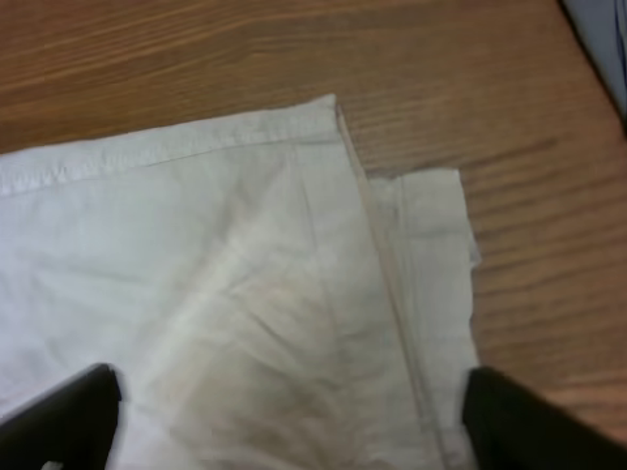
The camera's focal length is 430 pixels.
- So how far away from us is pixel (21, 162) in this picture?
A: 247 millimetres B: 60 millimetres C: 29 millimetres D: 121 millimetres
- A
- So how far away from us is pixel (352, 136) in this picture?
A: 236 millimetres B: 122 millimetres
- A
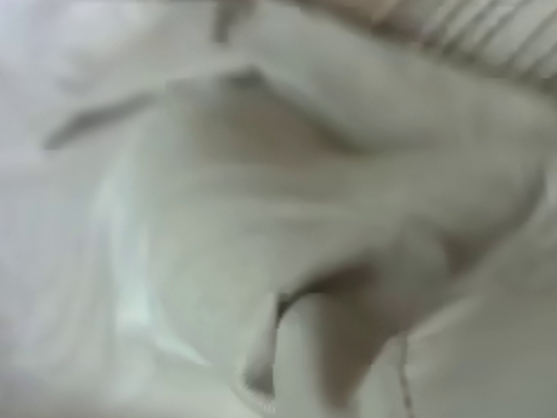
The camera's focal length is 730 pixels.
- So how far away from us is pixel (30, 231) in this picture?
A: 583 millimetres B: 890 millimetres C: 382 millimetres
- C
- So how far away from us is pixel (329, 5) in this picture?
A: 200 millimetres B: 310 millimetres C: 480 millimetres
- B
